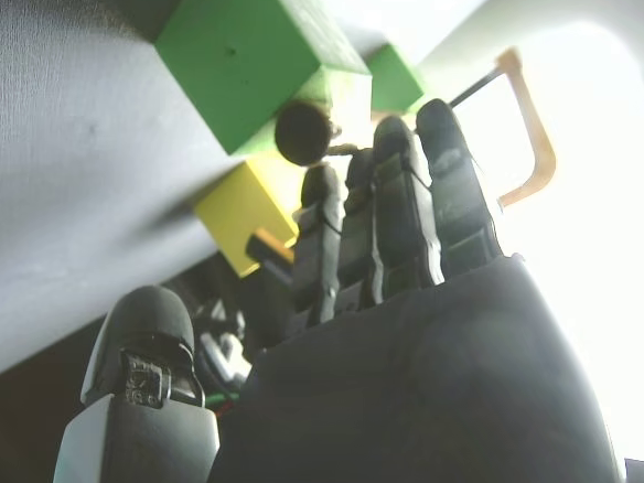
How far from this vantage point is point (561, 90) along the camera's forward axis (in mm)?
492

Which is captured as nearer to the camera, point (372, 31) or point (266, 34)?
point (266, 34)

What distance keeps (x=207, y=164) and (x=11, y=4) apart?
0.773ft

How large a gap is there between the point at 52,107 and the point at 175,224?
0.307 m

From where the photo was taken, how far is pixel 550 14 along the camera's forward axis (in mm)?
454

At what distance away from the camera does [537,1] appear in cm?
45.3

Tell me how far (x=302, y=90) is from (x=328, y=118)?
15 mm

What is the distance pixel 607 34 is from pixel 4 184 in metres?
0.617

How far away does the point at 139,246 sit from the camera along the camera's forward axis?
45.8cm

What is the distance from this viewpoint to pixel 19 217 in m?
0.234

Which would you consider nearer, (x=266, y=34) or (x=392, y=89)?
(x=266, y=34)

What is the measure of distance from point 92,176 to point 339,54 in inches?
7.18

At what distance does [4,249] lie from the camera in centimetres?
26.0

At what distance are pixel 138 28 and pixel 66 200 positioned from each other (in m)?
0.145

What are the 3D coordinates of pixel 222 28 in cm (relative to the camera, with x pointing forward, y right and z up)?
(15.7, -4.2, 8.9)

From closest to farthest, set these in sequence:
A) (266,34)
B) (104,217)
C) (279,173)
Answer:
(266,34), (104,217), (279,173)

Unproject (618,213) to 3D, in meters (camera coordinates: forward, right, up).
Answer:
(0.537, 0.452, 0.043)

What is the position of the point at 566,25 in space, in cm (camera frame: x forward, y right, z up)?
(45.2, 30.9, 27.3)

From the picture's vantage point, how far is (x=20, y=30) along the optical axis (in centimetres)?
13.0

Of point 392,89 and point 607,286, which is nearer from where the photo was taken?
point 392,89

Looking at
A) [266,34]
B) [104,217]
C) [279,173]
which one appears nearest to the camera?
[266,34]

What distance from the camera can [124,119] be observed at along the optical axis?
212 mm

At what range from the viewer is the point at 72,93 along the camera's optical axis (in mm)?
171
